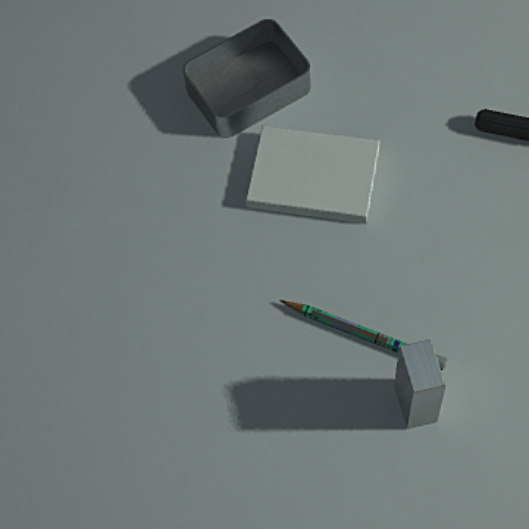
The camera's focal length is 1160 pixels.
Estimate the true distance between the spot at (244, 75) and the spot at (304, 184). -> 12.0 cm
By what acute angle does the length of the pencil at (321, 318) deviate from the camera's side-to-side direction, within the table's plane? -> 24 degrees
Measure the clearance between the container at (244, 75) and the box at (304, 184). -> 1.2 cm
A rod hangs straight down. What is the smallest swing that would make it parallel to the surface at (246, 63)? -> 89 degrees
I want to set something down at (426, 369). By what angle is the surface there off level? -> 0 degrees
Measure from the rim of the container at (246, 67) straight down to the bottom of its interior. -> 2.7 cm
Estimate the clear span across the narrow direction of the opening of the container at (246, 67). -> 6.1 cm
